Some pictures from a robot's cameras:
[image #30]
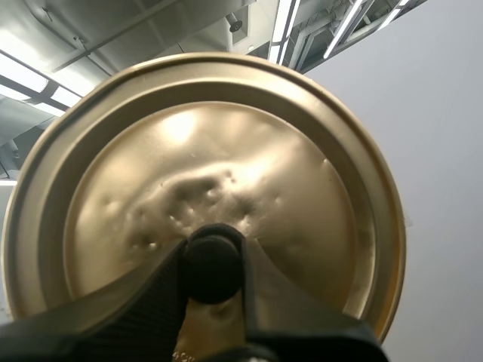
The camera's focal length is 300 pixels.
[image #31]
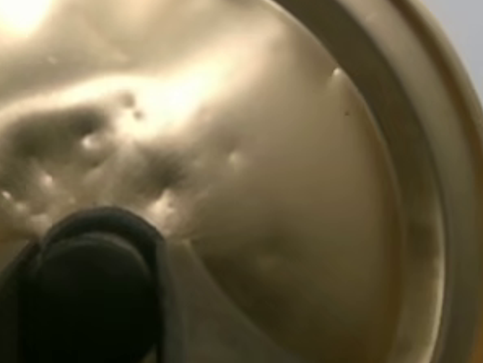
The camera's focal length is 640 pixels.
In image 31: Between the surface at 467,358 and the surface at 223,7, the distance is 0.09 m.
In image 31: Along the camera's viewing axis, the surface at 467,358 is 0.14 m out.
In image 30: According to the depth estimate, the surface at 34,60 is 2.39 m from the camera.
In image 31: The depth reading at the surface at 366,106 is 0.14 m.
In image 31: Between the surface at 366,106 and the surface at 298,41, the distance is 0.02 m.
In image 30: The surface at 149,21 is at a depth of 2.36 m.
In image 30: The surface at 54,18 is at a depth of 2.13 m.
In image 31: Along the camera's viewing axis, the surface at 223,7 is 0.13 m out.
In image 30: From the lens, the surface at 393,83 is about 0.59 m away.
